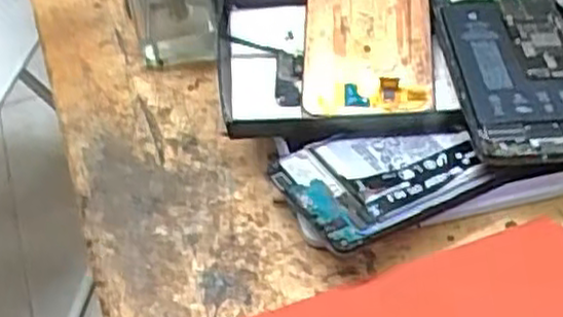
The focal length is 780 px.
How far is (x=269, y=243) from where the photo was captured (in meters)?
0.38

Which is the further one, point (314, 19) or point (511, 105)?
point (314, 19)

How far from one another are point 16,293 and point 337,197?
39.49 inches

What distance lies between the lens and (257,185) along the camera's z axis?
15.91 inches

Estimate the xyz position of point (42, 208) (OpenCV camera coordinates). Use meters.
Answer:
(-0.397, 0.083, 1.327)

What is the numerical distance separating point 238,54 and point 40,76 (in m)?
0.85

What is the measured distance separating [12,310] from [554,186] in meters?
1.04

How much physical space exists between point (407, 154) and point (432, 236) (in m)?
0.04

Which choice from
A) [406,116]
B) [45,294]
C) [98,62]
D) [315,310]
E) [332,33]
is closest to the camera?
[315,310]

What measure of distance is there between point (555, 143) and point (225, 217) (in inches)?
6.39

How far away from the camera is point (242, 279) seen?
0.37 m

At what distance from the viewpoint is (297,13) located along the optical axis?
0.46m

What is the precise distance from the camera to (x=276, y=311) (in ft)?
1.15

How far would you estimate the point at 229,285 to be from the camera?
363 millimetres

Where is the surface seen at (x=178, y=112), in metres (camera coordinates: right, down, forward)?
(-0.059, -0.026, 0.448)

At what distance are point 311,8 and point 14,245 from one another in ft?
3.28

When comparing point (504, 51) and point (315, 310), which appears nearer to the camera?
point (315, 310)

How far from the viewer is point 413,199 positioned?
355mm

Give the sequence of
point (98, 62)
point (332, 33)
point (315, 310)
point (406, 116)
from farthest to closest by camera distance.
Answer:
point (98, 62), point (332, 33), point (406, 116), point (315, 310)

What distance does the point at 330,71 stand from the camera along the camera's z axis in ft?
1.39

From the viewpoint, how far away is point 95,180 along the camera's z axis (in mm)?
407

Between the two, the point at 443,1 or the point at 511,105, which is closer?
the point at 511,105

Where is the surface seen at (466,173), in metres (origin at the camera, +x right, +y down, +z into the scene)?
(0.088, 0.007, 0.365)
